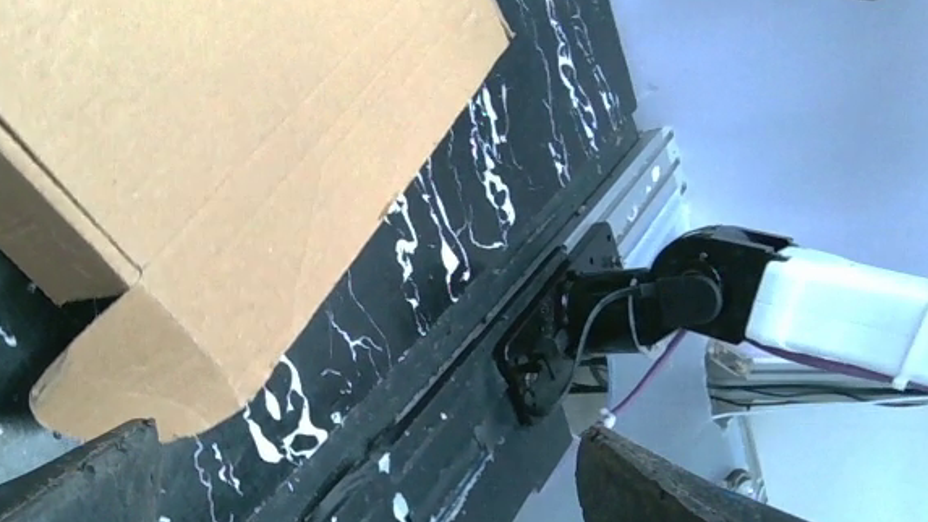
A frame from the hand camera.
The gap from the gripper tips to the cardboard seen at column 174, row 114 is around 140 mm.
